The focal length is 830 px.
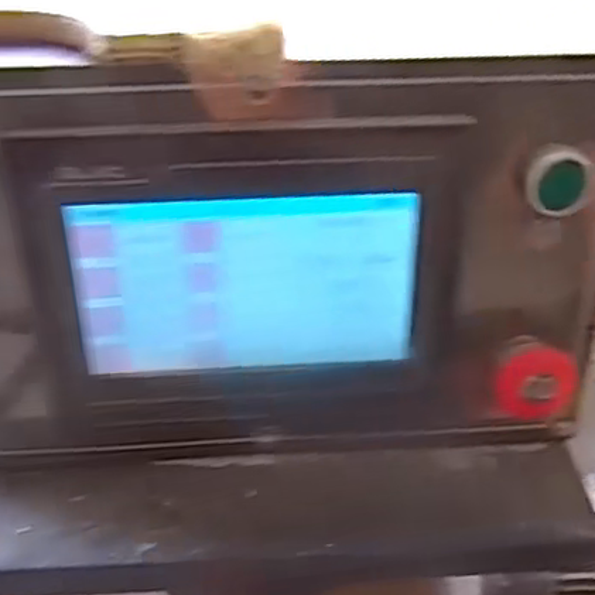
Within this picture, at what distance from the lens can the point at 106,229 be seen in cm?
37.6

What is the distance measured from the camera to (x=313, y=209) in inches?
15.23

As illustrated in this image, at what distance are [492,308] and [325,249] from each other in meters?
0.09

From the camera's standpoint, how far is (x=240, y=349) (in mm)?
417

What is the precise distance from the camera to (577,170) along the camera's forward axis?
0.37 m

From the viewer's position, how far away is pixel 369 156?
0.37m

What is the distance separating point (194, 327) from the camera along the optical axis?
40.7 cm

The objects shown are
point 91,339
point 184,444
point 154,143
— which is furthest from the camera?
point 184,444

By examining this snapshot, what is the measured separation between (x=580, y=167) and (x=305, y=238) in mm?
123

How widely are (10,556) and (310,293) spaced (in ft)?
0.65

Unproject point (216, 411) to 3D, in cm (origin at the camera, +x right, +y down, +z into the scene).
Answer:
(-4.3, 6.1, 43.3)

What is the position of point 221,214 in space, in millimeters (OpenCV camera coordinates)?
(-35, -37, 383)

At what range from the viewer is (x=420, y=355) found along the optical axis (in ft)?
1.38

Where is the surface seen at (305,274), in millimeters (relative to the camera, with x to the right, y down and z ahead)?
(4, -10, 400)

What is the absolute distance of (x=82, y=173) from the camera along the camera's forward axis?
36.4 centimetres

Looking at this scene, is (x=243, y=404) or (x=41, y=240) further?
(x=243, y=404)

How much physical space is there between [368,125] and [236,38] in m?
0.07

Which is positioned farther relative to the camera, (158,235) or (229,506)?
(229,506)

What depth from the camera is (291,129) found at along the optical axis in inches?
14.51

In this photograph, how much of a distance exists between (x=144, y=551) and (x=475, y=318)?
0.20 meters

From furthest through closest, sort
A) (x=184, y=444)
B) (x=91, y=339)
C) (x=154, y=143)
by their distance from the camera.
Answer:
(x=184, y=444)
(x=91, y=339)
(x=154, y=143)

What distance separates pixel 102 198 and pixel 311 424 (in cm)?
16.0
